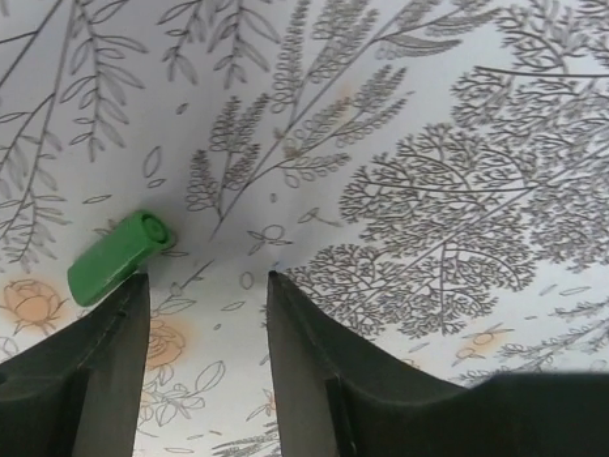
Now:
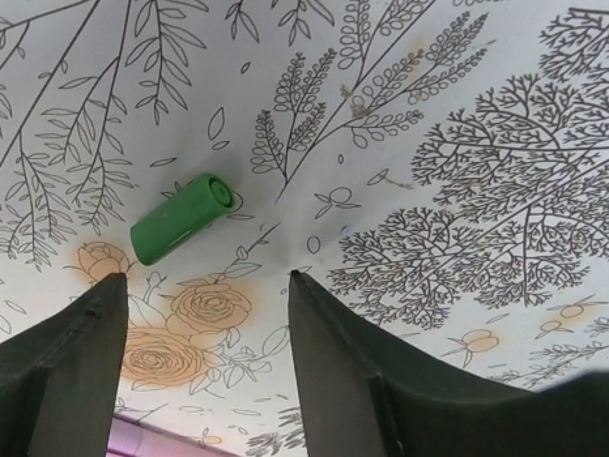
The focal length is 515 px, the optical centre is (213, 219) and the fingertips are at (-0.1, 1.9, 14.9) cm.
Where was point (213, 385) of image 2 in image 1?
[145, 424]
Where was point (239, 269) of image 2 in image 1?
[173, 306]
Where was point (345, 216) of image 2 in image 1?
[277, 252]
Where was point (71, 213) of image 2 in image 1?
out of view
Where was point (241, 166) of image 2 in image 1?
[176, 204]
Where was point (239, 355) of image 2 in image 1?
[172, 392]
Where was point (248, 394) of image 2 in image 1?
[181, 431]
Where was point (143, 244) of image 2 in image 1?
[76, 281]
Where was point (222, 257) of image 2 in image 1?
[157, 294]
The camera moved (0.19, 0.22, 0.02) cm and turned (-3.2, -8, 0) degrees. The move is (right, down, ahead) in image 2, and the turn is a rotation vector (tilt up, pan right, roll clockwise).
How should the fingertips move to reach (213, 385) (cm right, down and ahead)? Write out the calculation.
Same point in image 1: (145, 424)
Lens distortion: small
Without the rotation = (145, 424) rotated by (3.2, 8, 0) degrees = (218, 390)
Parallax in x = 218 − 213 = 5 px, too small to triangulate
Depth ≈ 21.2 cm
Right of the camera = (x − centre x) × depth ÷ focal length = (213 − 213) × 21.2 ÷ 515 = 0.0 cm
Down from the camera = (y − centre y) × depth ÷ focal length = (385 − 219) × 21.2 ÷ 515 = 6.8 cm
From the fingertips = (right, down, depth) − fingertips = (0.0, 6.8, 21.2) − (-0.1, 1.9, 14.9) = (0.1, 4.9, 6.3) cm
If I closed now, would that point be between the fingertips? no
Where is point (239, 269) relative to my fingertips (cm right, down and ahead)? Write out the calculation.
Same point in image 1: (173, 306)
Lens distortion: small
Without the rotation = (173, 306) rotated by (3.2, 8, 0) degrees = (245, 277)
Parallax in y = 277 − 269 = 8 px, too small to triangulate
Depth ≈ 16.0 cm
Right of the camera = (x − centre x) × depth ÷ focal length = (239 − 213) × 16.0 ÷ 515 = 0.8 cm
Down from the camera = (y − centre y) × depth ÷ focal length = (269 − 219) × 16.0 ÷ 515 = 1.6 cm
From the fingertips = (right, down, depth) − fingertips = (0.8, 1.6, 16.0) − (-0.1, 1.9, 14.9) = (0.9, -0.3, 1.1) cm
If I closed now, would that point be between the fingertips? maybe
